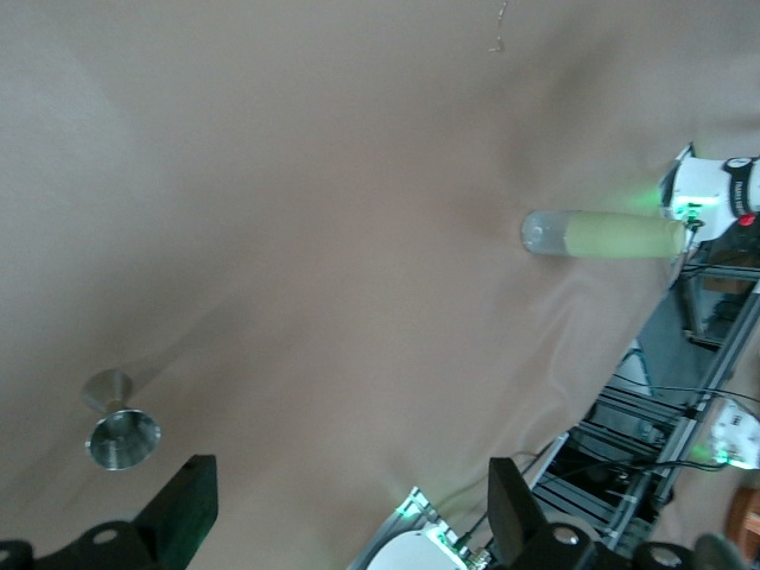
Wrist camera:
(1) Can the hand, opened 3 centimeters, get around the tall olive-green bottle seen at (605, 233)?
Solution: No.
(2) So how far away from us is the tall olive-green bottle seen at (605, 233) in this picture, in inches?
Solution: Roughly 25.6 inches.
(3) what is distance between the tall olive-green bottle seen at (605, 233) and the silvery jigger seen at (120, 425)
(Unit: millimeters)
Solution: I get 626 millimeters.
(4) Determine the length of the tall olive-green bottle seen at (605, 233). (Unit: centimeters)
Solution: Estimated 23.6 centimeters.
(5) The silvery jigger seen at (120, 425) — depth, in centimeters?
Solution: Its depth is about 36.1 centimeters.
